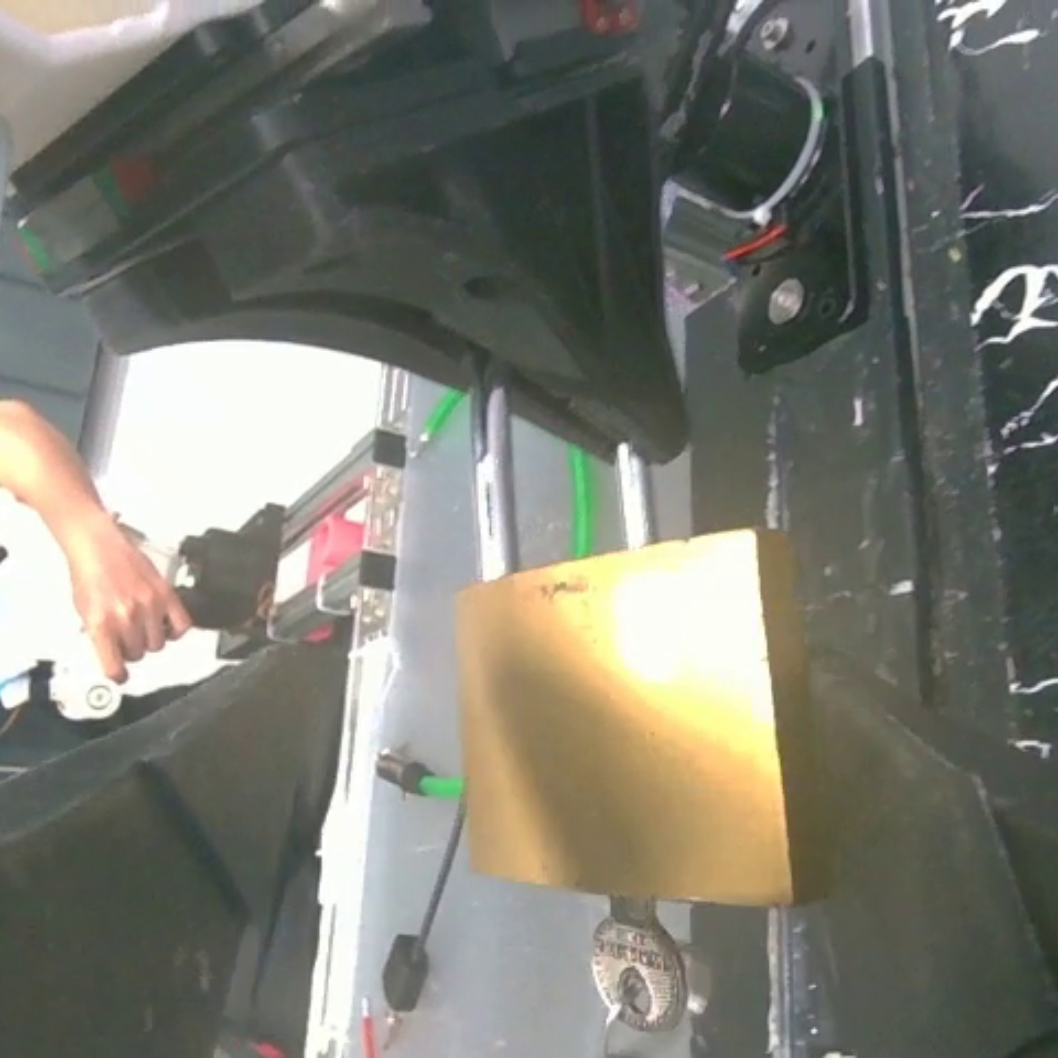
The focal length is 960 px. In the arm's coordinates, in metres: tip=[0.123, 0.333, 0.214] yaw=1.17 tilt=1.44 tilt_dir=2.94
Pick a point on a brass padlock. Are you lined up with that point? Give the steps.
Brass padlock: pixel (638, 748)
Going straight down, the gripper lands at: (556, 663)
Gap right in the image ≈ 0.011 m
Gap up in the image ≈ -0.015 m
Image right, in the arm's axes = (cos(yaw), sin(yaw)) = (cos(1.17), sin(1.17)) = (0.390, 0.921)
Image up, in the arm's axes = (-sin(yaw), cos(yaw)) = (-0.921, 0.390)
Move = gap right × image right + gap up × image up = 0.011 × (0.390, 0.921) + (-0.015) × (-0.921, 0.390) = (0.018, 0.004) m
Target = tip + move = (0.123, 0.333) + (0.018, 0.004) = (0.141, 0.337) m
Distance to move = √(0.018² + 0.004²) = 0.018 m
Lined up (within 0.02 m)? 0.018 < 0.02, so yes
